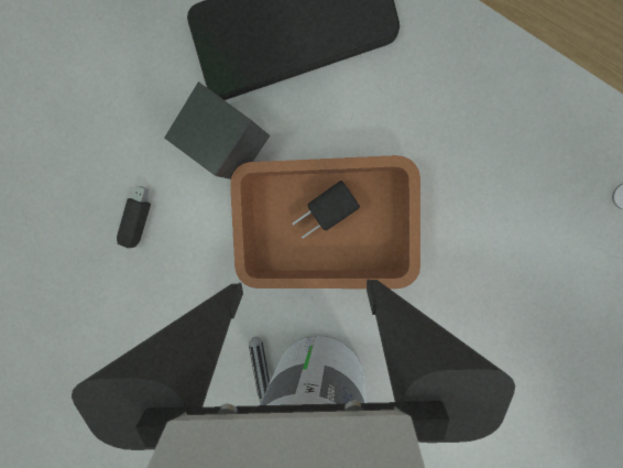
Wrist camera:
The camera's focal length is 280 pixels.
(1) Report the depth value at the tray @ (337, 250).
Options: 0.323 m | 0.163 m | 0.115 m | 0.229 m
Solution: 0.229 m
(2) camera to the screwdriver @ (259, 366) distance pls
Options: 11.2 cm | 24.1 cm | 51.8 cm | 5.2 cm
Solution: 24.1 cm
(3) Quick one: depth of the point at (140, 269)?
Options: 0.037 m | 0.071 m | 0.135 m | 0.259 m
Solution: 0.259 m
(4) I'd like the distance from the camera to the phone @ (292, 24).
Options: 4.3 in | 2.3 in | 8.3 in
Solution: 8.3 in
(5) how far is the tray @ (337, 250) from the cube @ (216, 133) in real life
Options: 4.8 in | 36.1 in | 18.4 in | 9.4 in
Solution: 4.8 in
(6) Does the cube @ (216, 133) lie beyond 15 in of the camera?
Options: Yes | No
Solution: No
